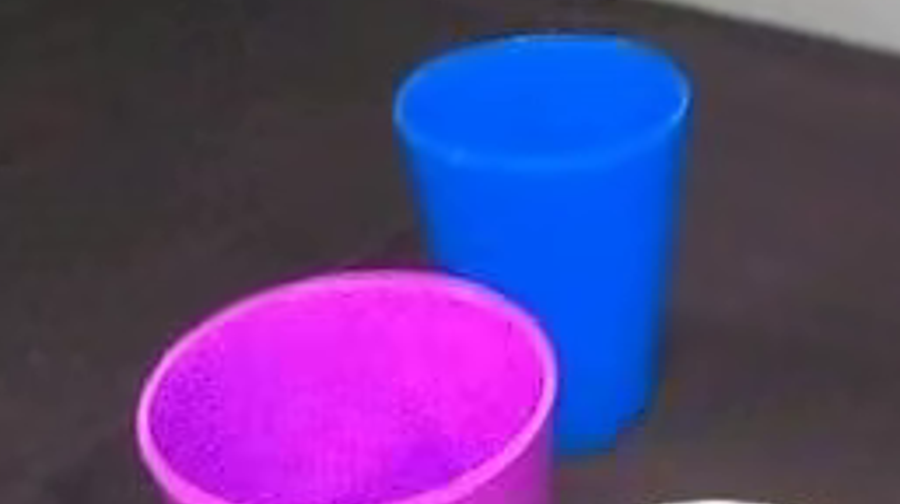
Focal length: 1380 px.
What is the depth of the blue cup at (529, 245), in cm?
30.2
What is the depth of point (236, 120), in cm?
47.9
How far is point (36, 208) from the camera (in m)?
0.430
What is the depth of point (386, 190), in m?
0.436
